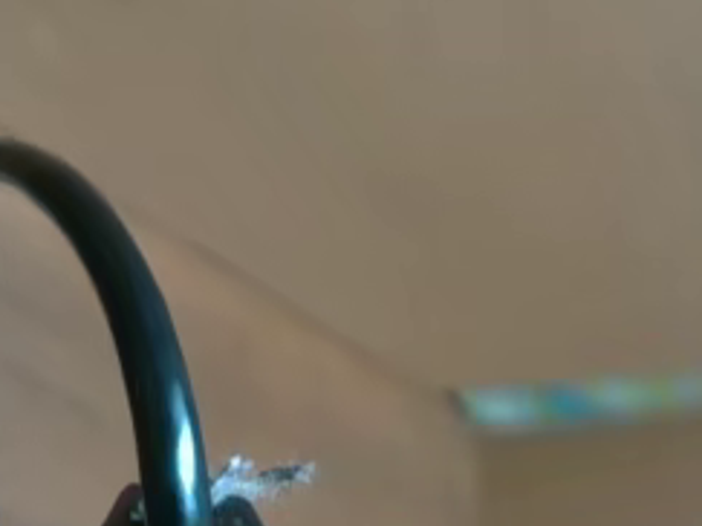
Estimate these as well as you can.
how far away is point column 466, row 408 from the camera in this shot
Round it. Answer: Close to 45 in.
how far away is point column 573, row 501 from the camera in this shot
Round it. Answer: Close to 42 in.
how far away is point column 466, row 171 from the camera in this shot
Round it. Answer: Close to 27 in.
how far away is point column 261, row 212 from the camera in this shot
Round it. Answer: Close to 30 in.
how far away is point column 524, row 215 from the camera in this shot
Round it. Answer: Close to 29 in.
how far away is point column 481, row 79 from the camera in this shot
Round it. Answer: Close to 23 in.
